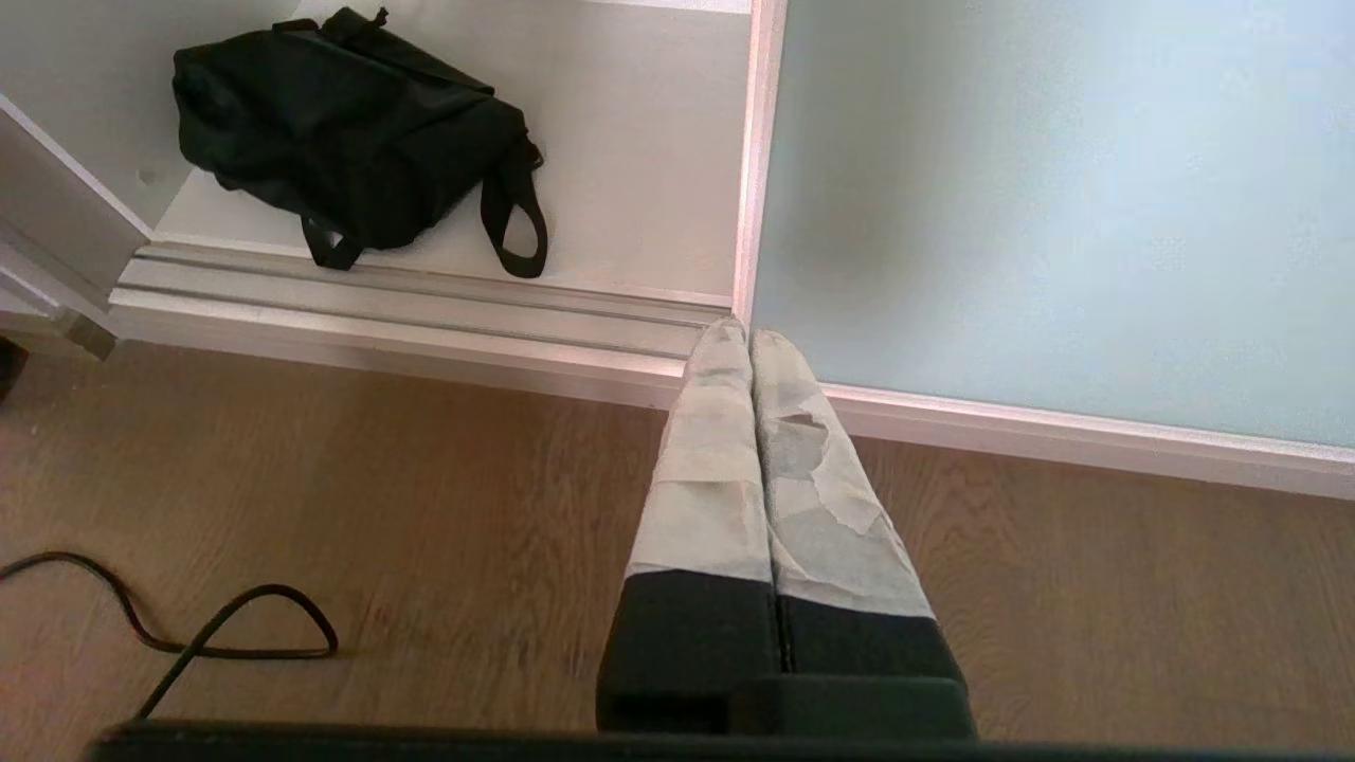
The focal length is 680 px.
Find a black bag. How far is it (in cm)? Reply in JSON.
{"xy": [350, 127], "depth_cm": 76.4}
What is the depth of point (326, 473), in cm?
75.1
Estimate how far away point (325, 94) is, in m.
0.764
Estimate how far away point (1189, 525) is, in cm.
72.5
